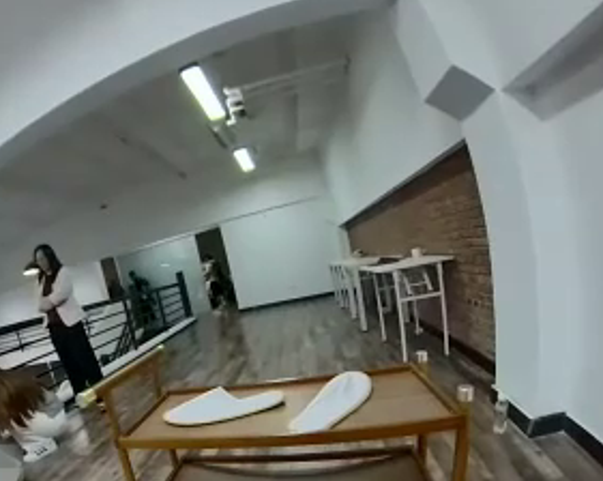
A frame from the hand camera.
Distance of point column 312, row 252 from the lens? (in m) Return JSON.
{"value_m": 5.68}

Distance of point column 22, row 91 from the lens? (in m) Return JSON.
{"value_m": 1.52}

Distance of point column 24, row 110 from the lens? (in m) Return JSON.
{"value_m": 1.51}

